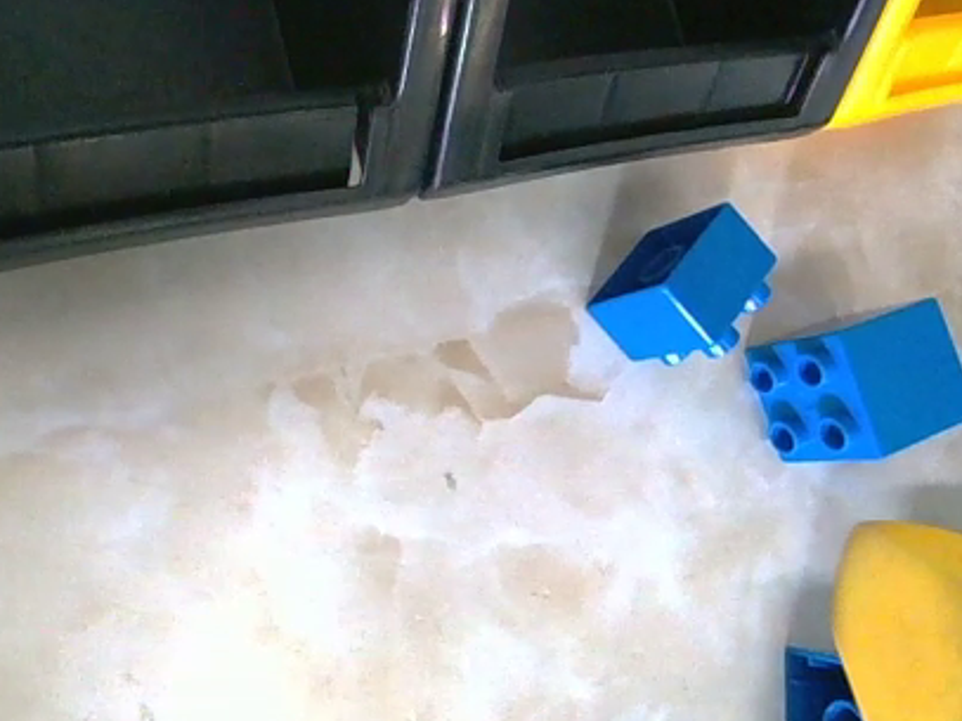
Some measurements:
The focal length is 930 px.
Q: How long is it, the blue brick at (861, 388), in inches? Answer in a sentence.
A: From one end to the other, the blue brick at (861, 388) is roughly 1.9 inches.
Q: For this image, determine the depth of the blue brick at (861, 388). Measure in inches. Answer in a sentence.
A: From the lens, the blue brick at (861, 388) is about 8.7 inches away.
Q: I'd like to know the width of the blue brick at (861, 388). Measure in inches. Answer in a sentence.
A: Measured across, the blue brick at (861, 388) comes to 1.3 inches.
